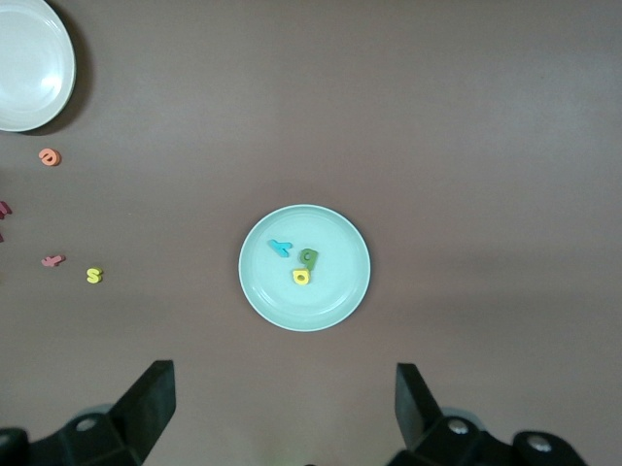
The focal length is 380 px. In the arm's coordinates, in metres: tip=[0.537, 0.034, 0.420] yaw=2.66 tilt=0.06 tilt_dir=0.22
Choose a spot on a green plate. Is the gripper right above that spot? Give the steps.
Green plate: pixel (330, 302)
Going straight down, the gripper lands at: (316, 231)
Error right in the image ≈ 0.022 m
Error up in the image ≈ -0.113 m
Image right, in the arm's axes = (cos(yaw), sin(yaw)) = (cos(2.66), sin(2.66)) = (-0.886, 0.463)
Image up, in the arm's axes = (-sin(yaw), cos(yaw)) = (-0.463, -0.886)
Move = error right × image right + error up × image up = 0.022 × (-0.886, 0.463) + (-0.113) × (-0.463, -0.886) = (0.033, 0.110) m
New position = tip + move = (0.537, 0.034) + (0.033, 0.110) = (0.570, 0.144) m
Length of the move = √(0.033² + 0.110²) = 0.115 m
Lined up (within 0.02 m)? 0.115 ≥ 0.02, so no
